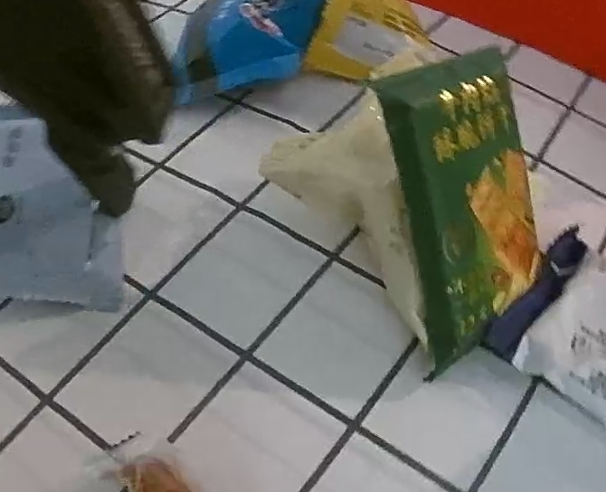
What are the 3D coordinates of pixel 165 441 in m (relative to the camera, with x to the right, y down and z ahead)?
(-0.037, 0.053, 0.175)

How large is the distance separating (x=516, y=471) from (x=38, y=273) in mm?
156

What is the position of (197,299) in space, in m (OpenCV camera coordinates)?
(-0.033, 0.017, 0.209)

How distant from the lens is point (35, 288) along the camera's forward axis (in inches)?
7.80

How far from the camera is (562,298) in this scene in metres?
0.200

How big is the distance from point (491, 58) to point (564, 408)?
104 millimetres

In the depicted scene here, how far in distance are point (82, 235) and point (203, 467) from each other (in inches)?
3.28

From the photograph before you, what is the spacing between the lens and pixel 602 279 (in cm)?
20.4

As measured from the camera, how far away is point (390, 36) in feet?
0.878

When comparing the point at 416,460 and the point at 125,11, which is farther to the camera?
the point at 416,460

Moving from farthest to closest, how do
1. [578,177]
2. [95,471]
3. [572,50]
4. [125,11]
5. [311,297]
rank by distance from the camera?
[572,50]
[578,177]
[311,297]
[95,471]
[125,11]

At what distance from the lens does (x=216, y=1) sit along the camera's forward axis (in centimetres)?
26.3

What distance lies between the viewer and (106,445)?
6.90 inches

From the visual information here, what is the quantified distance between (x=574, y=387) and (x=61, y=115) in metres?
0.157

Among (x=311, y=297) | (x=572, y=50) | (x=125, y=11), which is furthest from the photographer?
(x=572, y=50)

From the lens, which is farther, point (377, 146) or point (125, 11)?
point (377, 146)

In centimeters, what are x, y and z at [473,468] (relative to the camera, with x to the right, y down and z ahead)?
(4.9, 6.0, 17.7)

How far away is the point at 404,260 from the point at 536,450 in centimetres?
6.7

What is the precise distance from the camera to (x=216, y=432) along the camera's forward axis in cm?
18.0

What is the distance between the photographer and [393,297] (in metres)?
0.200

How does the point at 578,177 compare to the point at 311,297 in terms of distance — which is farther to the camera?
the point at 578,177

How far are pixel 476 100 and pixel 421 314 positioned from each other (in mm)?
62

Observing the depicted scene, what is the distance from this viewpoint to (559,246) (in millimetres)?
215
